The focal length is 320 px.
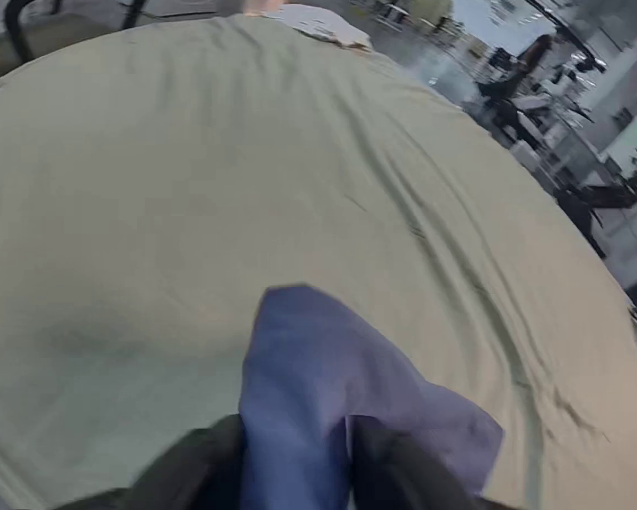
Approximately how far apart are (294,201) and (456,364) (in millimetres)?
219

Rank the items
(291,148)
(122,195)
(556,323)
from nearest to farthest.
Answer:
(122,195) < (291,148) < (556,323)

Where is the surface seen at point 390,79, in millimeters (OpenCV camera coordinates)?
(177, -434, 691)

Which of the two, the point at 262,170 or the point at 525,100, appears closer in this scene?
the point at 262,170

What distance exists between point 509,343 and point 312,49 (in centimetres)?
67.0

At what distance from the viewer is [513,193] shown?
627 millimetres

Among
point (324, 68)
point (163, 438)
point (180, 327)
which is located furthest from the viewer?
point (324, 68)

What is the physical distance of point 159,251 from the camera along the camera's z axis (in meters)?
0.21

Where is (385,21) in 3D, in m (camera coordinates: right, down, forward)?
(1.171, -4.029, 4.412)

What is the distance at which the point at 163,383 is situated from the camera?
16.3 cm

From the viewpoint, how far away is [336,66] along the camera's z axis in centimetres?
58.9

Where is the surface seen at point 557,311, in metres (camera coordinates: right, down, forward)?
(0.408, 0.084, 0.430)

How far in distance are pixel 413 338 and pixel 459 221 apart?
223mm

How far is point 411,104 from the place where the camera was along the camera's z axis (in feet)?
2.08

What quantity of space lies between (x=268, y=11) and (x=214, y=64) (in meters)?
0.52

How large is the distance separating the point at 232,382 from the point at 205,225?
0.13 meters

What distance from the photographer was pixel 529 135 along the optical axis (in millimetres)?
3004

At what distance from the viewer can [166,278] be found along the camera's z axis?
20.3 centimetres

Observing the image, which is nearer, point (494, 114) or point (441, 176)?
point (441, 176)

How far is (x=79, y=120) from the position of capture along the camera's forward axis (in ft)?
0.83

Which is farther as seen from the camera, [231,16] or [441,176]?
[231,16]

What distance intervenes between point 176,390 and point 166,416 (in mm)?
17

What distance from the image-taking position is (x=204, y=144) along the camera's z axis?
0.973 ft
